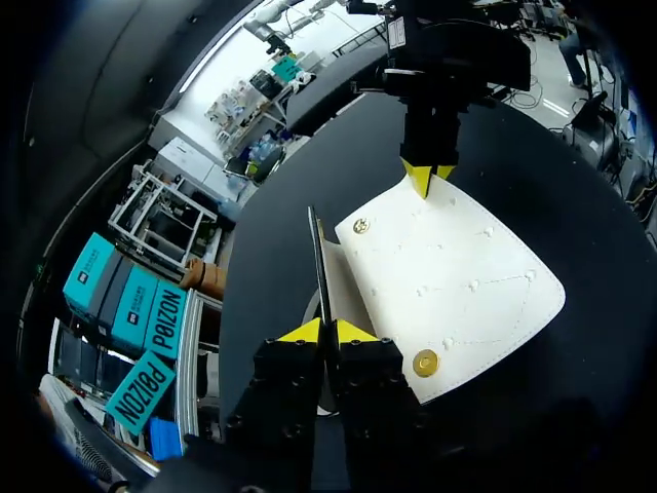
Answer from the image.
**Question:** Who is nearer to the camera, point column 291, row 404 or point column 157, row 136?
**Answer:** point column 291, row 404

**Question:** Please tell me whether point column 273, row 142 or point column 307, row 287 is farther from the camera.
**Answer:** point column 273, row 142

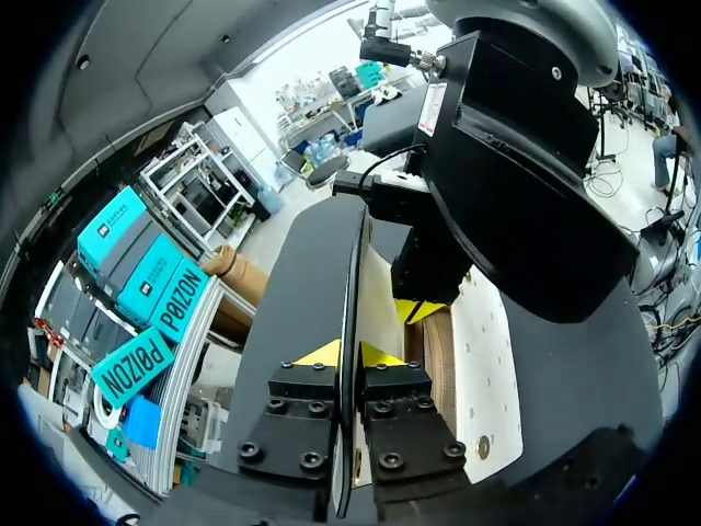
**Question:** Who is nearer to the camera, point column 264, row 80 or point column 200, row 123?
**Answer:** point column 200, row 123

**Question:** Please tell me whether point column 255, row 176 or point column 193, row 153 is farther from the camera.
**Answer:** point column 255, row 176

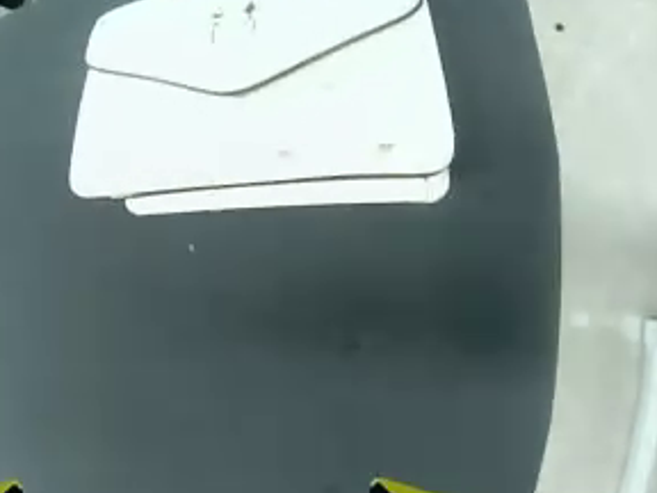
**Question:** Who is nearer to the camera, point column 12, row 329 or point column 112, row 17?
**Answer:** point column 112, row 17

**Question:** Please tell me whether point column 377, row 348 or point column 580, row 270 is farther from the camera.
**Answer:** point column 580, row 270

